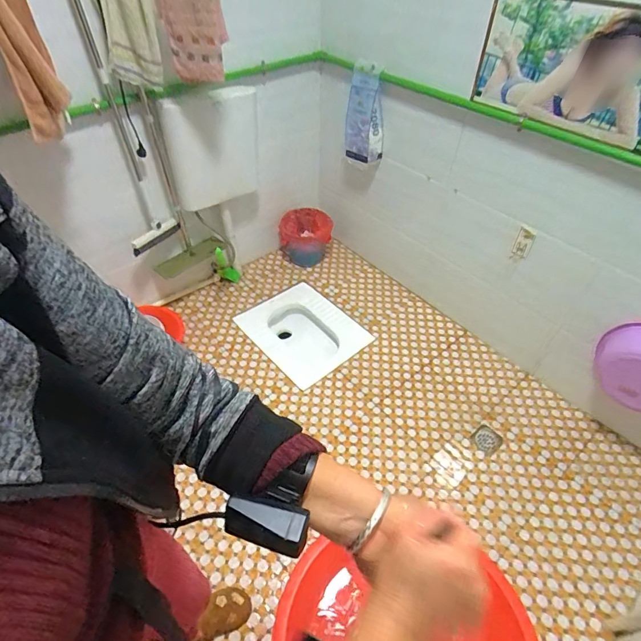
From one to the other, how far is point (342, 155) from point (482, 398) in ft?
3.850

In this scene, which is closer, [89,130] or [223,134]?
[89,130]

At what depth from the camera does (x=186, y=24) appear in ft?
3.708

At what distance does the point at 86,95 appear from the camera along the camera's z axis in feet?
4.126

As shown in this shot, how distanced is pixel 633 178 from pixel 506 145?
371mm

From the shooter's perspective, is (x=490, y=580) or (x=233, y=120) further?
(x=233, y=120)

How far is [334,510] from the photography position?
354 mm

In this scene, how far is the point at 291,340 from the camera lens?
1946 mm

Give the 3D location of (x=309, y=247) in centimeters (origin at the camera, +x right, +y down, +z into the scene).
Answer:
(-5.4, -37.3, 206.1)

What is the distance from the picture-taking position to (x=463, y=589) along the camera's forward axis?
12.03 inches

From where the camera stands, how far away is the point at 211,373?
1.260 ft

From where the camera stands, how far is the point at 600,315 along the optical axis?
4.493 ft

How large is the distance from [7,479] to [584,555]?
150.2cm

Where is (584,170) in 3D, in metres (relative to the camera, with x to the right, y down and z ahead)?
(0.752, -0.426, 1.145)

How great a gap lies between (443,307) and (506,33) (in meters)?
1.089

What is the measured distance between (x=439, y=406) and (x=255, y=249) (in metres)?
1.167

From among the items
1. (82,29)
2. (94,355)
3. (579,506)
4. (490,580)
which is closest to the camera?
(94,355)

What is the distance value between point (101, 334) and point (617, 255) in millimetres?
1427

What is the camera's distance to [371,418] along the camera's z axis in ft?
4.907

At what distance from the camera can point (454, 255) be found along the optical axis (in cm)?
171.9

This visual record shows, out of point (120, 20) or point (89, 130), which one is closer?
point (120, 20)

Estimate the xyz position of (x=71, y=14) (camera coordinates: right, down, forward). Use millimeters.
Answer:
(-693, -851, 1120)

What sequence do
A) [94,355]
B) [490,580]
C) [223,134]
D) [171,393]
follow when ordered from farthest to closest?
[223,134] > [490,580] > [171,393] > [94,355]
